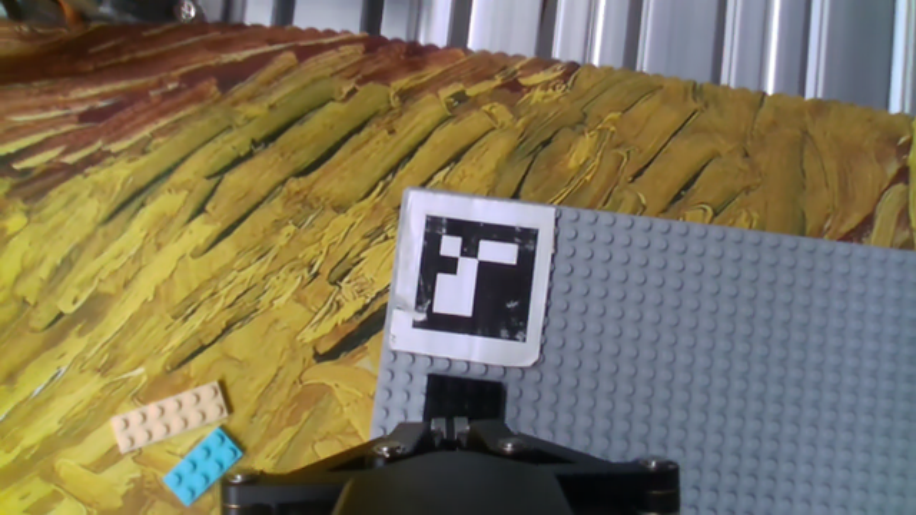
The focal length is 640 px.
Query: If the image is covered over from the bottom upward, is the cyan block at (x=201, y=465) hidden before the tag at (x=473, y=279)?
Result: yes
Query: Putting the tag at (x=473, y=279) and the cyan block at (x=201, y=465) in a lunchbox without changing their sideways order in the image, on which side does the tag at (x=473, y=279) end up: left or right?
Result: right
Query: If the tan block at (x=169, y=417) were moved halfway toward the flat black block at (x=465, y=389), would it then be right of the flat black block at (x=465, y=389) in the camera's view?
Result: no
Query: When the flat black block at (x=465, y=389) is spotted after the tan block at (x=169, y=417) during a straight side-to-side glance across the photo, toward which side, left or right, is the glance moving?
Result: right
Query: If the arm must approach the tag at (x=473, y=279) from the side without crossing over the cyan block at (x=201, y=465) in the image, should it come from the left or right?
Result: right
